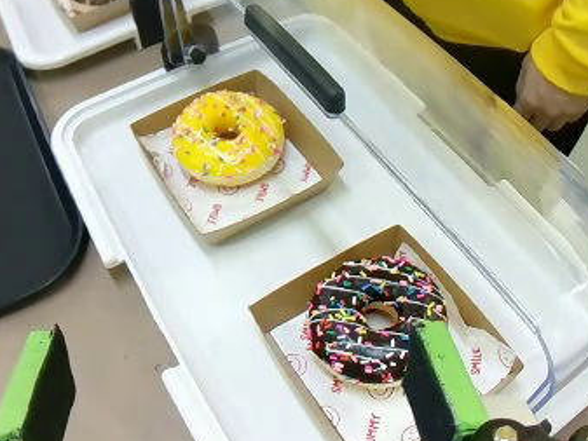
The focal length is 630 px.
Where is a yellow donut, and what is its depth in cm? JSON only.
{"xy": [229, 135], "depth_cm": 53.1}
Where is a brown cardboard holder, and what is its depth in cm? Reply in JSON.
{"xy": [252, 82], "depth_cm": 57.9}
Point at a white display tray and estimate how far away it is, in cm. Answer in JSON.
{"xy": [198, 284], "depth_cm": 46.2}
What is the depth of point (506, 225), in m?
0.311
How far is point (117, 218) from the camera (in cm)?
50.5
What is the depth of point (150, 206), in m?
0.513
